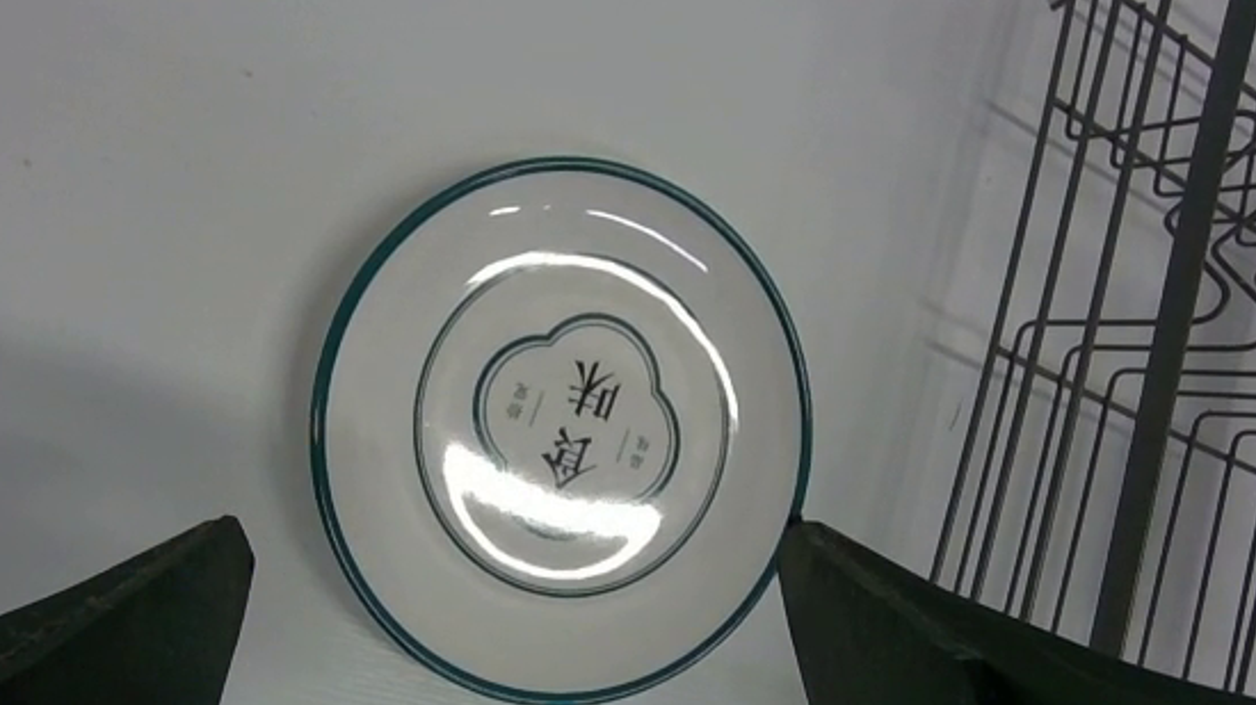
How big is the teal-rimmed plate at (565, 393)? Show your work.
Real span ≈ 18.2 cm
Edge pixels: (560, 158), (560, 703)
Span in pixels = 703 - 158 = 545 px
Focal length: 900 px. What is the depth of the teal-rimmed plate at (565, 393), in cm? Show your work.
Distance from the camera = focal length · real span / span in pixels = 900 · 18.2 / 545 = 30.1 cm
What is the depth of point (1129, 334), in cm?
41.5
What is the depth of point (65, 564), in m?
0.255
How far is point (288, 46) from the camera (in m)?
0.275
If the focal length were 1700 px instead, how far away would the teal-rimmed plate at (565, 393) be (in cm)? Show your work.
Distance from the camera = focal length · real span / span in pixels = 1700 · 18.2 / 545 = 56.8 cm
